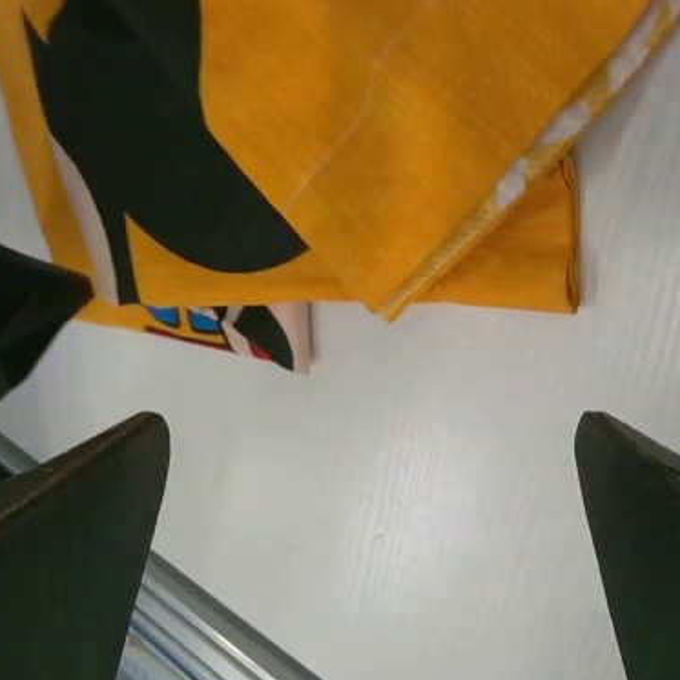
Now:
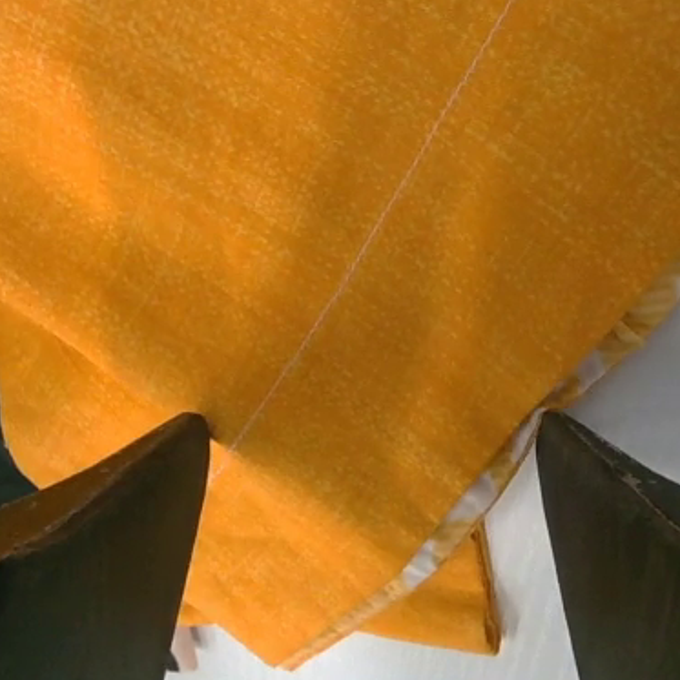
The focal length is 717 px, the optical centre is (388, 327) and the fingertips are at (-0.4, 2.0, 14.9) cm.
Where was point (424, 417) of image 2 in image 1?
[536, 42]
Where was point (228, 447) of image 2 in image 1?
[375, 58]
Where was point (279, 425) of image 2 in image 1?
[418, 42]
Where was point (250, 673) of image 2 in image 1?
[357, 372]
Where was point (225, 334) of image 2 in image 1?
out of view
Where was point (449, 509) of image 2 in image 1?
[545, 127]
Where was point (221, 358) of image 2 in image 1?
out of view
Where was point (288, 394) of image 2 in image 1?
[429, 18]
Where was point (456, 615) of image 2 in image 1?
[542, 266]
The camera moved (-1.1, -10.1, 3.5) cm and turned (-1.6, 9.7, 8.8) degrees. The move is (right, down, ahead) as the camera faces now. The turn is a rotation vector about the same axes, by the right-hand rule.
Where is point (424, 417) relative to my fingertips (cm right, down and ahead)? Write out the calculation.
Same point in image 1: (536, 42)
Lens distortion: small
With the camera's turn undone = (536, 42) rotated by (1.6, -9.7, -8.8) degrees = (368, 13)
Parallax in y = 13 − 417 = -404 px
Pixels from centre = 13 − 327 = -314 px
Depth = (focal length × move down − pixels from centre × move ahead) ÷ parallax = (717 × (-10.1) − (-314) × 3.5) ÷ (-404) = (-7241.7 − (-1099)) ÷ (-404) = -6142.7 ÷ (-404) = 15.2 cm
Right of the camera = (x − centre x) × depth ÷ focal length = (424 − 388) × 15.2 ÷ 717 = 0.8 cm
Down from the camera = (y − centre y) × depth ÷ focal length = (417 − 327) × 15.2 ÷ 717 = 1.9 cm
Offset = (right, down, depth) − fingertips = (0.8, 1.9, 15.2) − (-0.4, 2.0, 14.9) = (1.2, -0.1, 0.3) cm
Is that point where the fingertips would close? yes
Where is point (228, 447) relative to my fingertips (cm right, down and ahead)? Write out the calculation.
Same point in image 1: (375, 58)
Lens distortion: small
With the camera's turn undone = (375, 58) rotated by (1.6, -9.7, -8.8) degrees = (207, 43)
Parallax in y = 43 − 447 = -404 px
Pixels from centre = 43 − 327 = -284 px
Depth = (focal length × move down − pixels from centre × move ahead) ÷ parallax = (717 × (-10.1) − (-284) × 3.5) ÷ (-404) = (-7241.7 − (-994)) ÷ (-404) = -6247.7 ÷ (-404) = 15.5 cm
Right of the camera = (x − centre x) × depth ÷ focal length = (228 − 388) × 15.5 ÷ 717 = -3.5 cm
Down from the camera = (y − centre y) × depth ÷ focal length = (447 − 327) × 15.5 ÷ 717 = 2.6 cm
Offset = (right, down, depth) − fingertips = (-3.5, 2.6, 15.5) − (-0.4, 2.0, 14.9) = (-3.1, 0.6, 0.6) cm
Is that point where the fingertips would close? maybe
